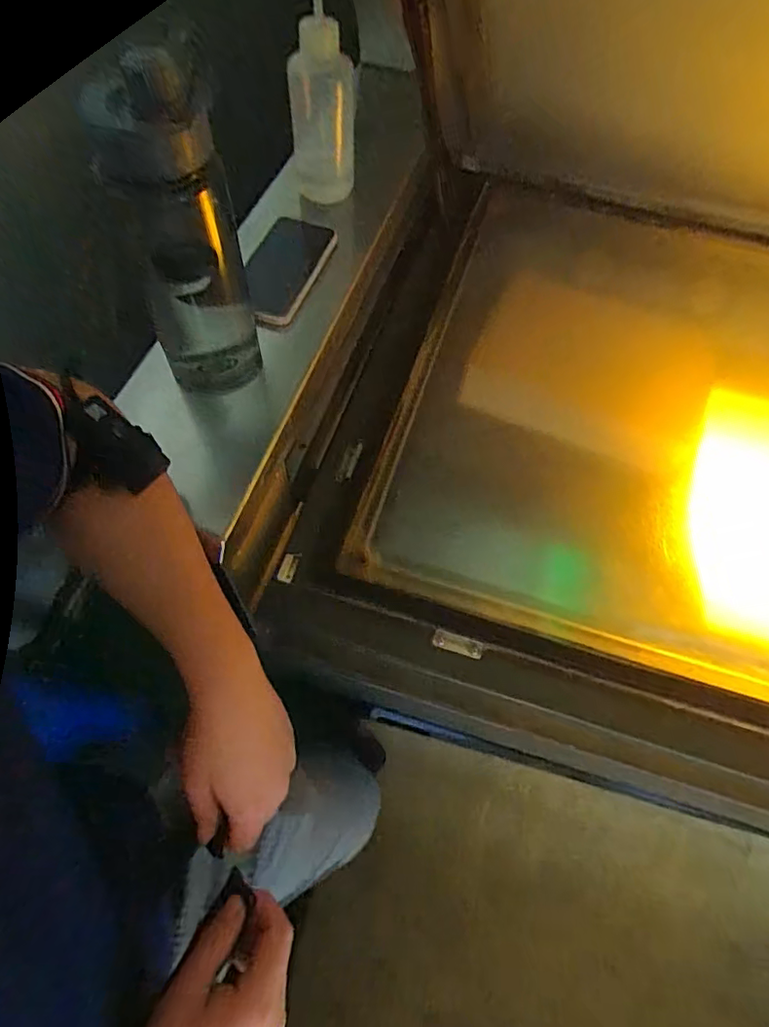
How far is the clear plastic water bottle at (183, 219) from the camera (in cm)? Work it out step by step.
Edge pixels: (131, 45), (209, 394)
Actual span ≈ 28.6 cm
Apparent span = √((209 − 131)² + (394 − 45)²) = 358 px
Focal length ≈ 550 px
Distance from the camera = focal length × actual span / apparent span = 550 × 28.6 / 358 = 43.9 cm
